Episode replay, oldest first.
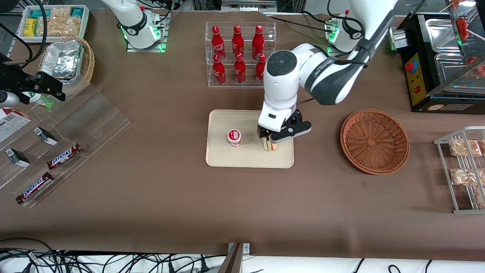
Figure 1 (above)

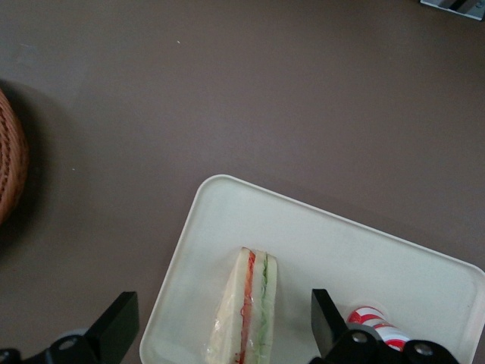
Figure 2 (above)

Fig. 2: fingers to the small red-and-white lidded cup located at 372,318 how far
24.1 centimetres.
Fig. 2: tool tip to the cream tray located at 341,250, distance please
24.5 centimetres.
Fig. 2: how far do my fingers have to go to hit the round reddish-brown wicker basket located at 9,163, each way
Left by 25.9 centimetres; up by 4.9 centimetres; forward by 18.6 centimetres.
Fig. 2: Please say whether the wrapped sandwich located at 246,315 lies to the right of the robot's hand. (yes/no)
Yes.
